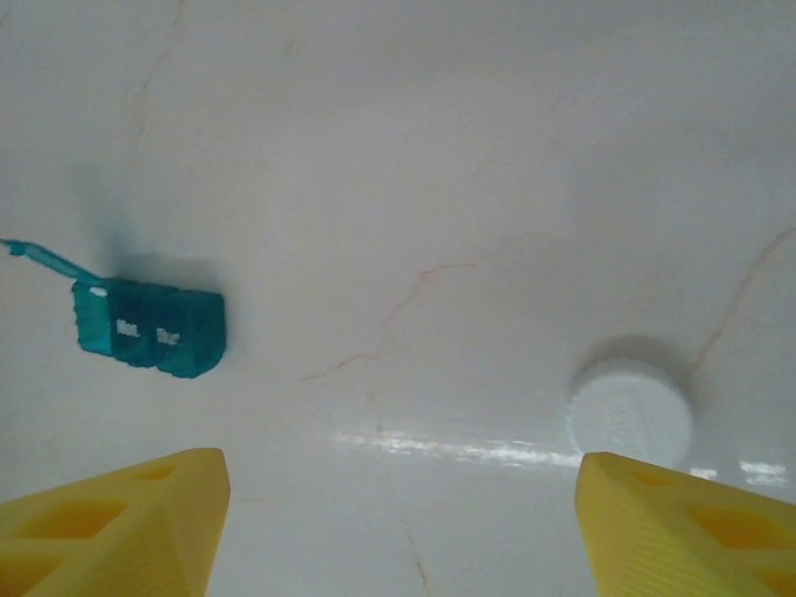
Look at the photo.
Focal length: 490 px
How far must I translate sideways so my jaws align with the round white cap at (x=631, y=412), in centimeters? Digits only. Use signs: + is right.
+8.2

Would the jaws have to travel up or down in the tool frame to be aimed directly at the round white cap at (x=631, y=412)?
down

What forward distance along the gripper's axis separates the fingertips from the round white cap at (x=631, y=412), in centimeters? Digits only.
6.8

